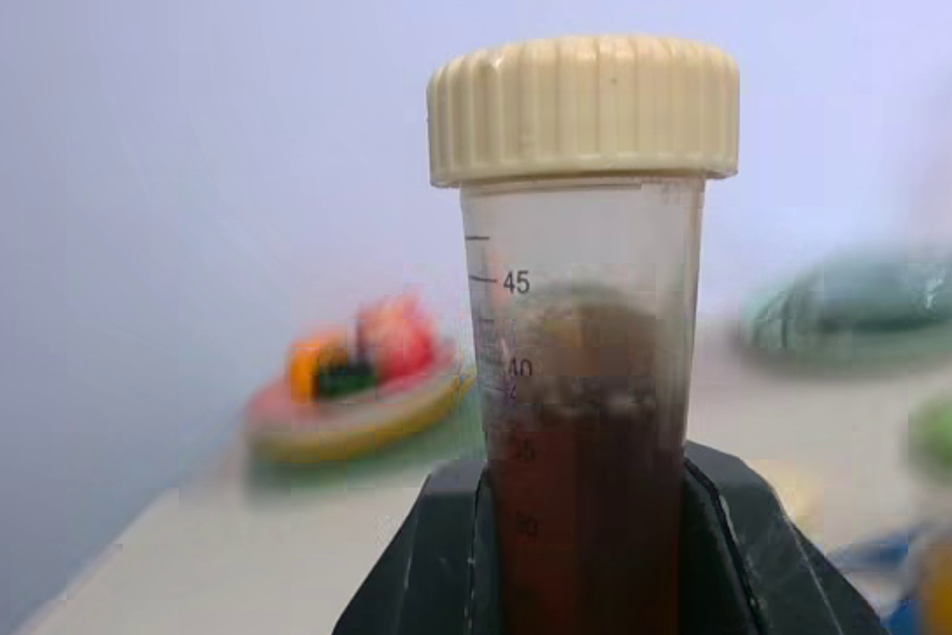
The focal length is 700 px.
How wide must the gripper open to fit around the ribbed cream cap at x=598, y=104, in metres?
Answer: 0.012 metres
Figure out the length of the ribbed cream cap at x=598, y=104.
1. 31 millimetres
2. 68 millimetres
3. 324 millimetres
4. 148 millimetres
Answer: 1
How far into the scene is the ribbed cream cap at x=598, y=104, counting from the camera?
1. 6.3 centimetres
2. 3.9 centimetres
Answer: 1
